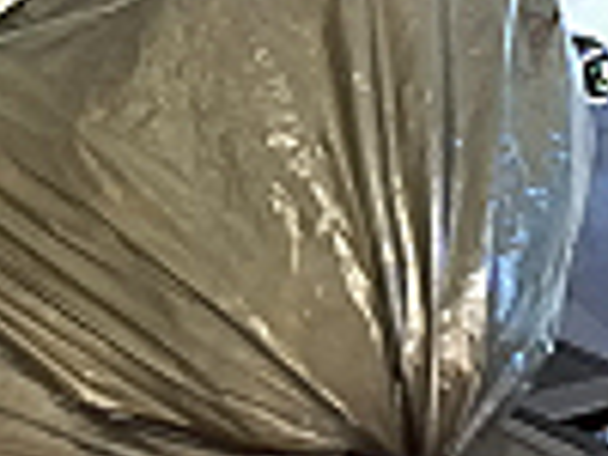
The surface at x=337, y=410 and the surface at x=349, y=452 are 1.0 cm apart.
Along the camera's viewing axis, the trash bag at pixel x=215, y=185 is 13.6 cm out.
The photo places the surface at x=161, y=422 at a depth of 12.9 cm.
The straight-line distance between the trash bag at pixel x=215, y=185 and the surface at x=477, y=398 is 7.8 cm.
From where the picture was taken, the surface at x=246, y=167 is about 13.6 cm away.
